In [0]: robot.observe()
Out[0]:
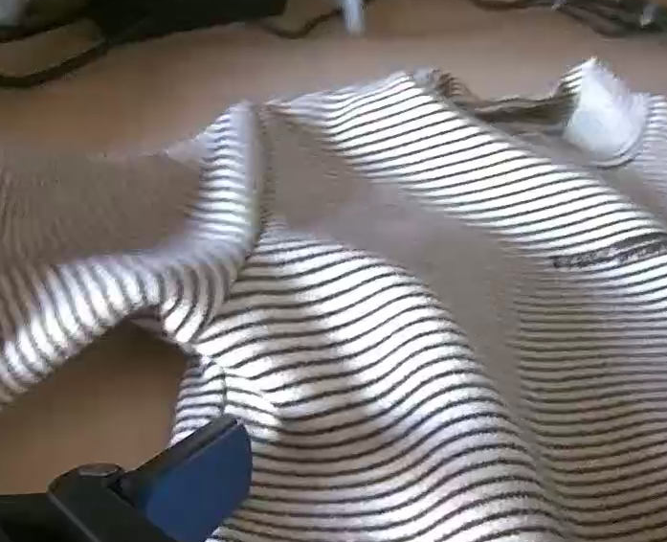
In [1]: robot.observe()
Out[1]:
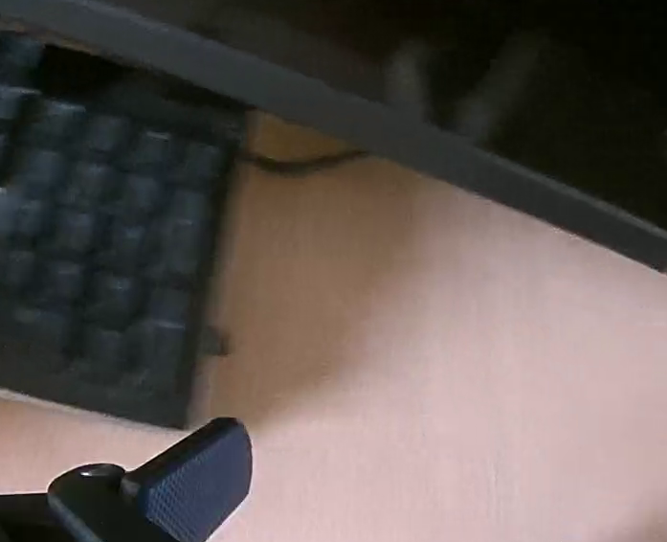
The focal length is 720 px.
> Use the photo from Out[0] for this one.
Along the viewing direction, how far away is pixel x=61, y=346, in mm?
Close to 168 mm.
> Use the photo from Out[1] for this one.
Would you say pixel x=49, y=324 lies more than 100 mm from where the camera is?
Yep.
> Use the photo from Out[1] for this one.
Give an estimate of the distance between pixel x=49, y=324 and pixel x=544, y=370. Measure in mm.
Around 235 mm, point to point.
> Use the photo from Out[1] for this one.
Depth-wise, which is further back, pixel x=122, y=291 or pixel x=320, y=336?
Pixel x=320, y=336 is the more distant one.
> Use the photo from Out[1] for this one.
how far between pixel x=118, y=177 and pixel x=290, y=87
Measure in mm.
Looks like 74 mm.
